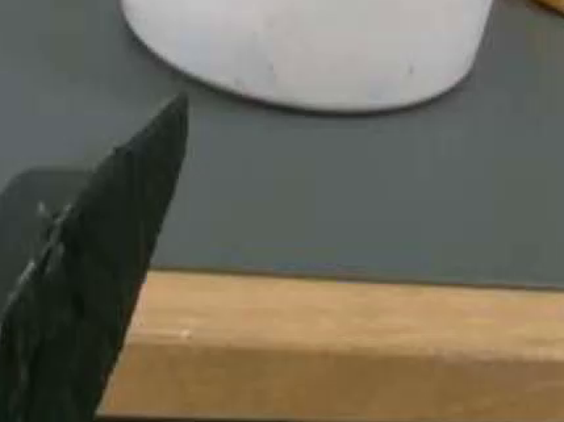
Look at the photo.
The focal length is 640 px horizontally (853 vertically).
Would the surface at [360, 253] be farther from the viewpoint than the surface at [264, 349]?

yep

Would the surface at [538, 292] be farther from the viewpoint than the surface at [501, 162]?

nope

Would the surface at [291, 388] be farther from the viewpoint than the surface at [358, 201]?

nope

distance from camera to the surface at [554, 376]? Give it in cm.

20.6 centimeters

